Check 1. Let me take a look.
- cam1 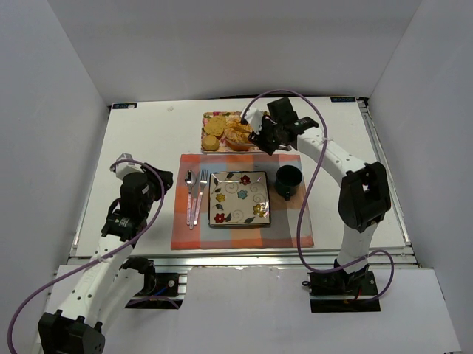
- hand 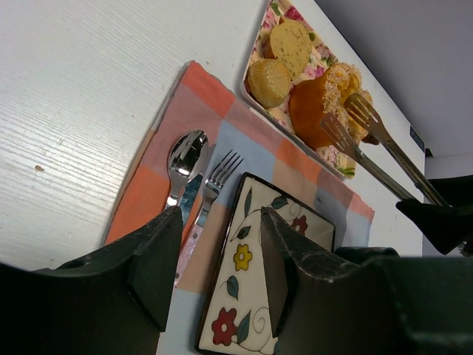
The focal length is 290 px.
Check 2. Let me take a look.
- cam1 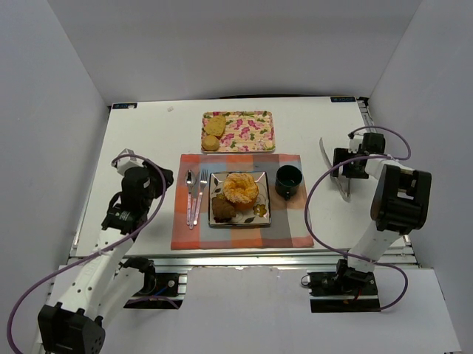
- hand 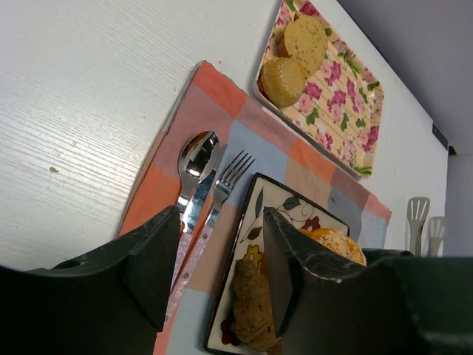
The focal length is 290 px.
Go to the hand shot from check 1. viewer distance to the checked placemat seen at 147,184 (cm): 29.5
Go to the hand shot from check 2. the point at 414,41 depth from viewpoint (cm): 60.2
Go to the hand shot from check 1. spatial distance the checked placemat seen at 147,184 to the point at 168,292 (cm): 18.9
